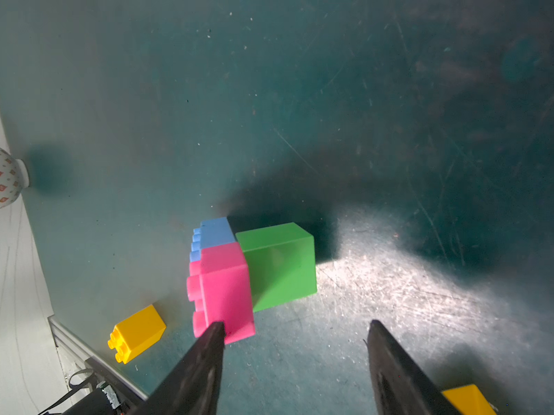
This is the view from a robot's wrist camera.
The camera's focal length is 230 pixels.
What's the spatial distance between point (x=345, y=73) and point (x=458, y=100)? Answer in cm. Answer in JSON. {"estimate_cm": 5.5}
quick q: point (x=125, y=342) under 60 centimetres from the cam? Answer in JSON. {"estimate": true}
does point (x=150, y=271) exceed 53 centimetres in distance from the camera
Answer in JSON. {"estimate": false}
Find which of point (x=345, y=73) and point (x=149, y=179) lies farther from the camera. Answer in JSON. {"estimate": "point (x=149, y=179)"}
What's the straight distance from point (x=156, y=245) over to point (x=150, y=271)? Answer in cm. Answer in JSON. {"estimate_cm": 3.9}
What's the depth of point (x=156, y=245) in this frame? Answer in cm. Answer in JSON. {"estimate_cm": 26.2}
